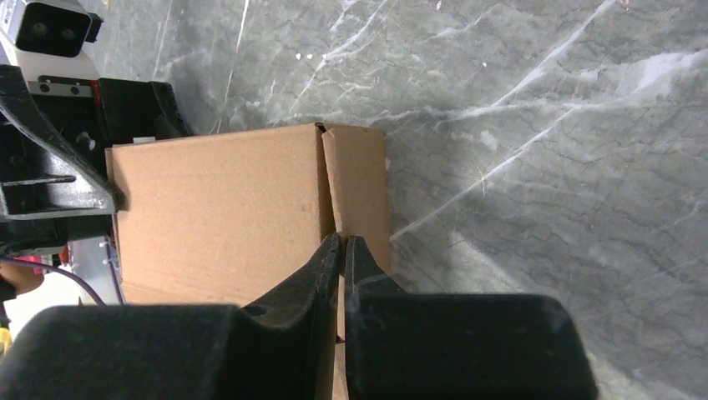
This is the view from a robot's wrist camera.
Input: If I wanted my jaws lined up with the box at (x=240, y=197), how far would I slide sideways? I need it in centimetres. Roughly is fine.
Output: 5 cm left.
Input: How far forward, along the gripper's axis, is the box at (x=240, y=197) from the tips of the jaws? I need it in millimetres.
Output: 32 mm along the approach axis.
